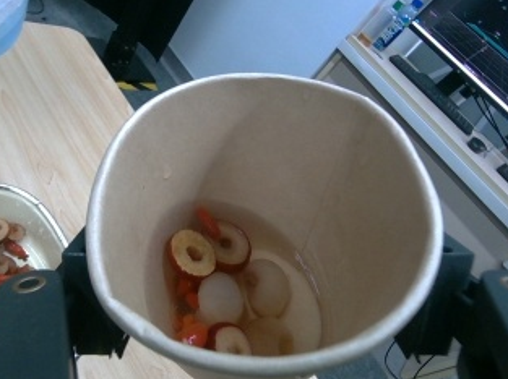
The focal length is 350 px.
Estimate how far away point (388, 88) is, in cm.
123.6
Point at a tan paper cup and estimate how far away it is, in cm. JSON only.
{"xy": [276, 146], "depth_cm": 11.5}
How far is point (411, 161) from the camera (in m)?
0.077
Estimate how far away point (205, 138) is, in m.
0.108
